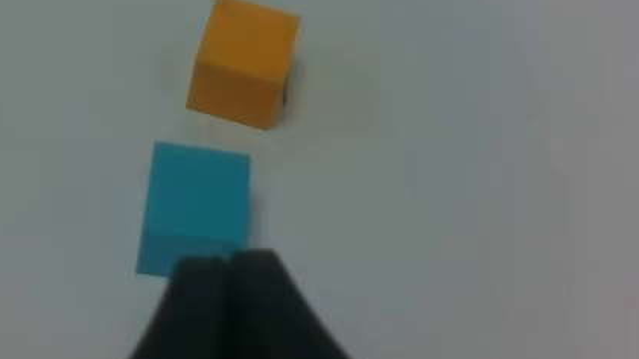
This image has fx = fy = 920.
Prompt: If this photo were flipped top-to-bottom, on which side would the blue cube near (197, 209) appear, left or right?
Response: left

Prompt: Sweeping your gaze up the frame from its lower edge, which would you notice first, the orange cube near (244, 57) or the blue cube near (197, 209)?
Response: the blue cube

